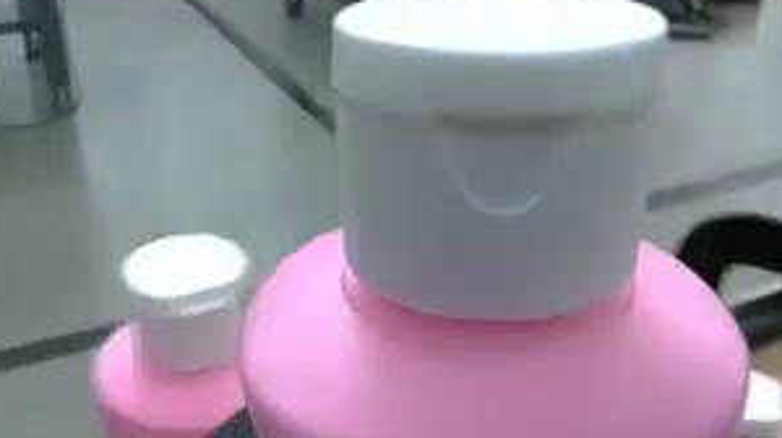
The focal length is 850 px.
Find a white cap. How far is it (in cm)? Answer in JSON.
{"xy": [493, 79], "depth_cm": 6.0}
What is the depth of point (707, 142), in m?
2.809
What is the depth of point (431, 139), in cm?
6.2
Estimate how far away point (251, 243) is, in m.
2.149
